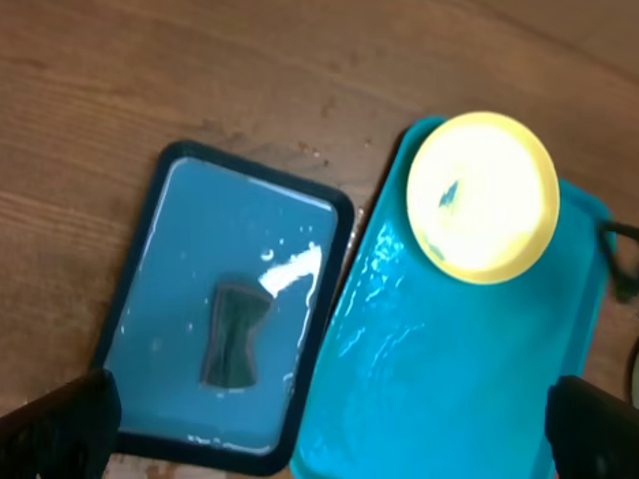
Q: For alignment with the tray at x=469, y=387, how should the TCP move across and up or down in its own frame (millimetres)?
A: 149 mm right and 291 mm down.
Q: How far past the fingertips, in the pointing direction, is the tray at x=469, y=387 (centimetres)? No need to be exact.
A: 30 cm.
